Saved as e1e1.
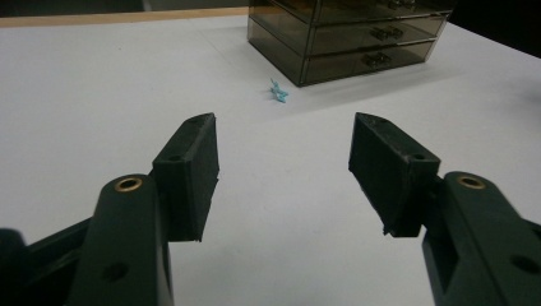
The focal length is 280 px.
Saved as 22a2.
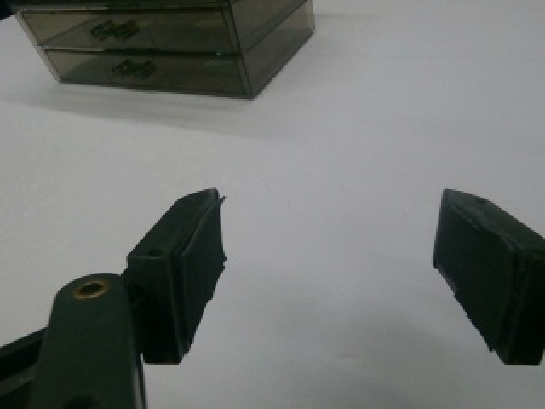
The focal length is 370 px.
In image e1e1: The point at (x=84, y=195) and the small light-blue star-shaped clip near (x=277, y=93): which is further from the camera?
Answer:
small light-blue star-shaped clip near (x=277, y=93)
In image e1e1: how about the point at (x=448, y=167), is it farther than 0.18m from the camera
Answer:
Yes.
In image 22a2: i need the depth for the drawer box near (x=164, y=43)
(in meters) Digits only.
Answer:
0.29
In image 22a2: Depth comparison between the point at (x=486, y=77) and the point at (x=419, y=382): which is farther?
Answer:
point at (x=486, y=77)
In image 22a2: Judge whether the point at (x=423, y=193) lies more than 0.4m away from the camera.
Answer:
No.
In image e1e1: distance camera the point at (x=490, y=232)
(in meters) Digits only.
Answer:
0.06
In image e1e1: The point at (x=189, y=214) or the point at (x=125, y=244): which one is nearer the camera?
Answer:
point at (x=125, y=244)
